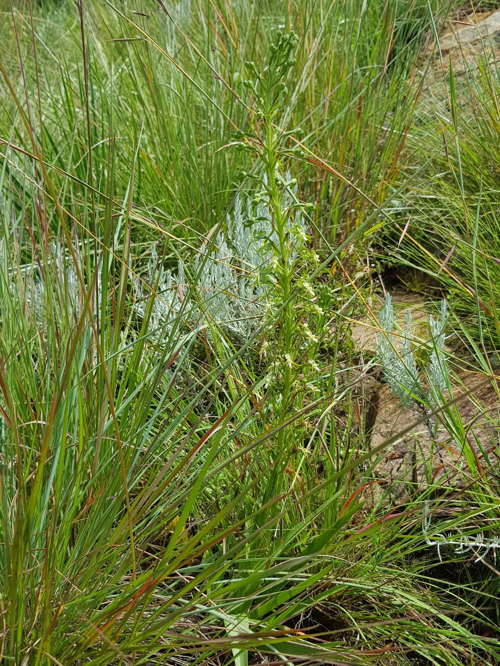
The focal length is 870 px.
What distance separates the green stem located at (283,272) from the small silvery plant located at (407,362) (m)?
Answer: 0.27 metres.
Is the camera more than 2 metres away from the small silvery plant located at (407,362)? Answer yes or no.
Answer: No.
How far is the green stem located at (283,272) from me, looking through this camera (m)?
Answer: 0.88 metres.
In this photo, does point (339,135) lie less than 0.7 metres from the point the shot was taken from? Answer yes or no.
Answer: No.
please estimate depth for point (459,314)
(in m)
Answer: 1.29 metres.
